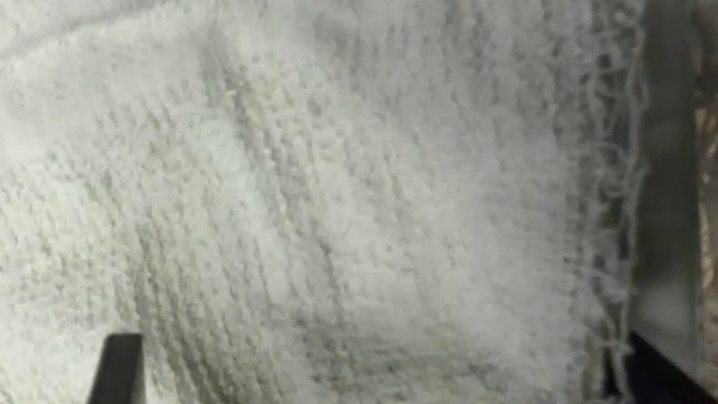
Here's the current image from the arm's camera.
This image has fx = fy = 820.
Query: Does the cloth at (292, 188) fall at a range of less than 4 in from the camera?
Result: No
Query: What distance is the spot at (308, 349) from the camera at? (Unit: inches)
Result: 7.3 in
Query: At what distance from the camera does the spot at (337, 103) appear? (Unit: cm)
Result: 17.8 cm
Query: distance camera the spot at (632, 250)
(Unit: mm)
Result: 164 mm
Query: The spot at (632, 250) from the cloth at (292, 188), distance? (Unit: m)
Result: 0.069 m
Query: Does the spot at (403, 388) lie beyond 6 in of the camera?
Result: Yes
